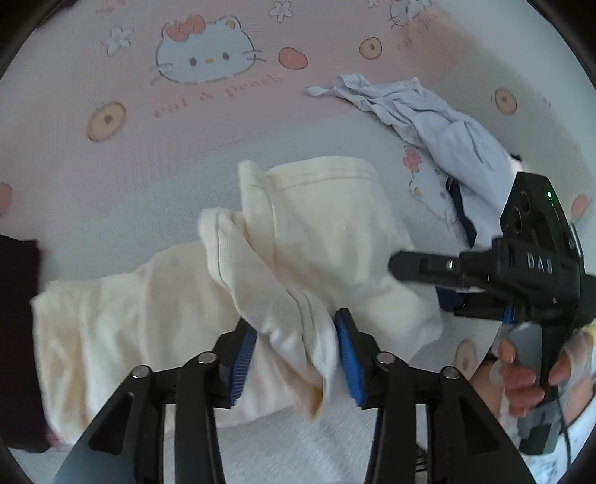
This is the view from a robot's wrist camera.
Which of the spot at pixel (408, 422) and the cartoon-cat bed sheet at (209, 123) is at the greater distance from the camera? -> the cartoon-cat bed sheet at (209, 123)
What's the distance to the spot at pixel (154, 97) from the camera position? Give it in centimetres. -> 21.2 cm
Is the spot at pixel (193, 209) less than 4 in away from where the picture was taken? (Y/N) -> N
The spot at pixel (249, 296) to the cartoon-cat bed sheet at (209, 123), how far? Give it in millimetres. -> 246 mm
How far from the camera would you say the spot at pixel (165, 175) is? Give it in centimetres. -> 21.4 cm
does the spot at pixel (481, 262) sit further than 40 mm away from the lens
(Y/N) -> Y
